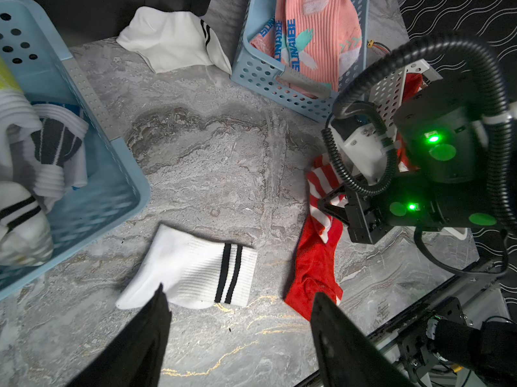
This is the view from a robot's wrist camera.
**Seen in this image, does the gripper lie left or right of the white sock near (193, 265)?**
Right.

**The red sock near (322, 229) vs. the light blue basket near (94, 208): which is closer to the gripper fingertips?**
The light blue basket.

